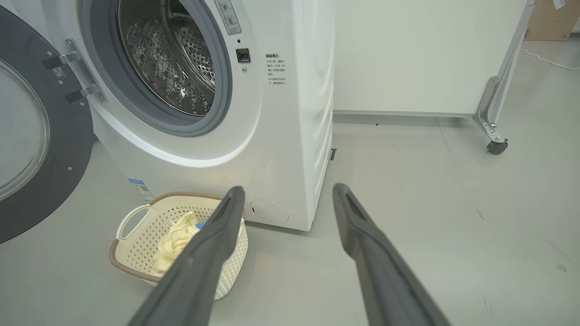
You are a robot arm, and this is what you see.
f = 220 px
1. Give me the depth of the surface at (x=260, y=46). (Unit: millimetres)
331 mm
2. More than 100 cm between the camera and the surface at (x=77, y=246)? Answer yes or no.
no
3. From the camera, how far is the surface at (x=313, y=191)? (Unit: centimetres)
57.0 cm
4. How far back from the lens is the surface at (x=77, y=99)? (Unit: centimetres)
46.8 cm
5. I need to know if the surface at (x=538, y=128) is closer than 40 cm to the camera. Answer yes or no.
no
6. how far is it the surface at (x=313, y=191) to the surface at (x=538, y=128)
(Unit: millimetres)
1051 mm
